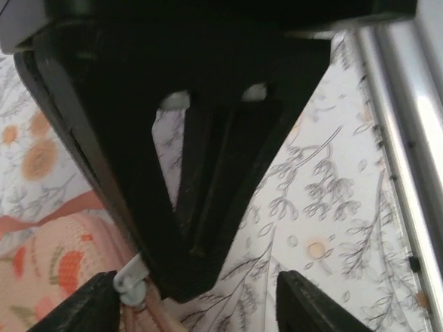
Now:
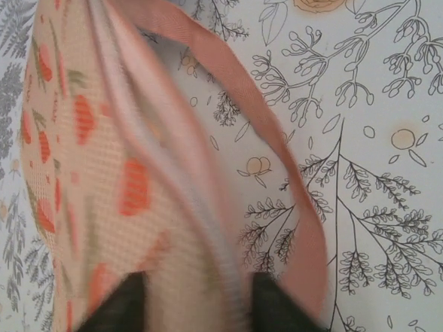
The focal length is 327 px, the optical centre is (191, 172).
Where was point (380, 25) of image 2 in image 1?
[304, 160]
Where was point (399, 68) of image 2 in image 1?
[316, 195]
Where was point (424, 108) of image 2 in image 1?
[331, 229]
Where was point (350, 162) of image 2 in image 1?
[278, 263]
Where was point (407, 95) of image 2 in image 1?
[320, 217]
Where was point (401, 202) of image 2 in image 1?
hidden
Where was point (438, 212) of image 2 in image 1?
hidden
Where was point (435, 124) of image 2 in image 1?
[338, 242]
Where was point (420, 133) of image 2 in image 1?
[328, 248]
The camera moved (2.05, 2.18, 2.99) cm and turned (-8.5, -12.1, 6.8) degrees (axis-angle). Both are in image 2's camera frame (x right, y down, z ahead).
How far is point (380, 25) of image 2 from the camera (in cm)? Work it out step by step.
In image 1: (304, 160)
Lens distortion: small
Corrected for the turn = (304, 160) rotated by (8.5, 12.1, -6.8) degrees = (386, 87)
Shift in y = 87 - 25 = 62 px
Pixels from centre = 87 - 172 = -85 px
Depth = (focal length · move down - pixels from centre · move ahead) / shift = (327 · 2.18 - (-85) · 2.99) / 62 = (712.86 - (-254.15)) / 62 = 967.01 / 62 = 15.6 cm
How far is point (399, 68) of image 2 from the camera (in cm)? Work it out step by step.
In image 1: (316, 195)
Lens distortion: small
Corrected for the turn = (316, 195) rotated by (8.5, 12.1, -6.8) degrees = (403, 125)
Shift in y = 125 - 68 = 57 px
Pixels from centre = 125 - 172 = -47 px
Depth = (focal length · move down - pixels from centre · move ahead) / shift = (327 · 2.18 - (-47) · 2.99) / 57 = (712.86 - (-140.53)) / 57 = 853.39 / 57 = 15.0 cm
